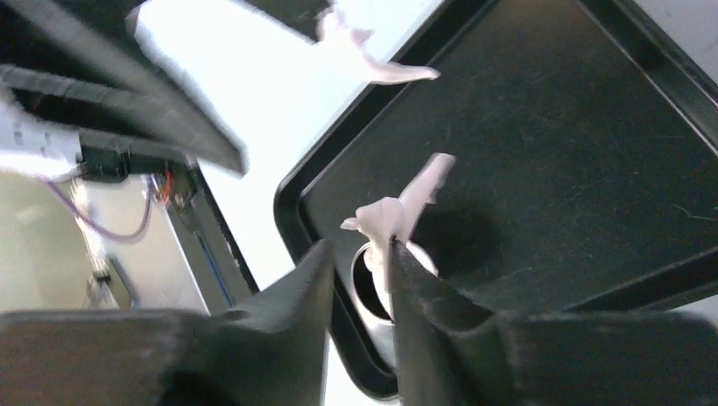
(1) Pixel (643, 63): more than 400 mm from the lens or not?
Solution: Nope.
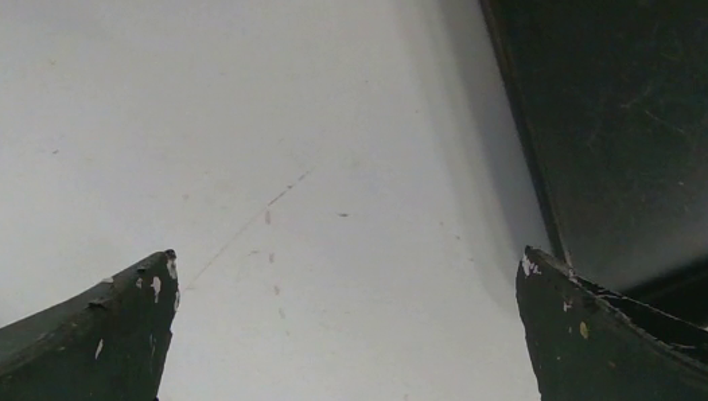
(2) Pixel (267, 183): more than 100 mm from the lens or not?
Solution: Yep.
